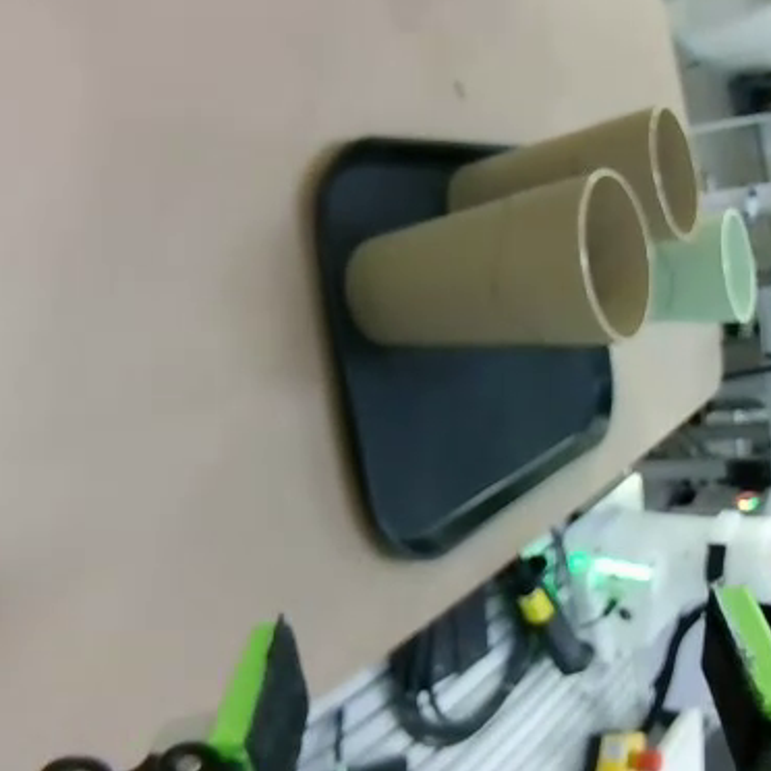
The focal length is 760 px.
Input: So how long's the brown cup located at (548, 264)?
(A) 17.0 cm
(B) 9.8 cm
(C) 5.6 cm
(D) 3.2 cm
Output: (A)
Input: Would the brown cup located at (548, 264) go between two walls 4 cm apart?
(A) No
(B) Yes
Output: (A)
Input: please estimate depth for the mint green cup located at (705, 274)
(A) 52.9 cm
(B) 24.6 cm
Output: (A)
Input: Next, the distance between the mint green cup located at (705, 274) and the brown cup located at (548, 264).
(A) 23.6 cm
(B) 35.8 cm
Output: (A)
